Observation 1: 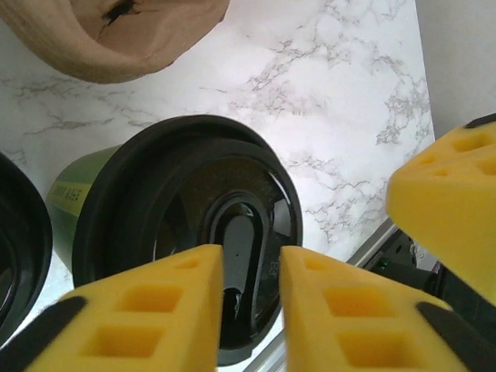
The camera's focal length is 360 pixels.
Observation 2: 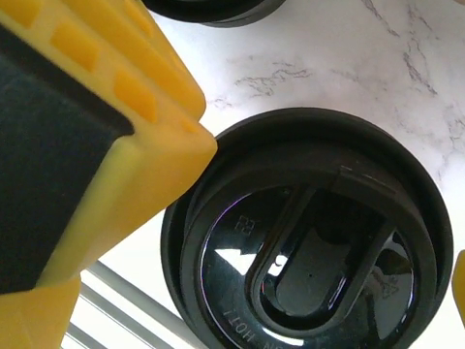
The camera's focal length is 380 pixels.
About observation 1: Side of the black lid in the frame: left.
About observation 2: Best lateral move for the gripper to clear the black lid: left.
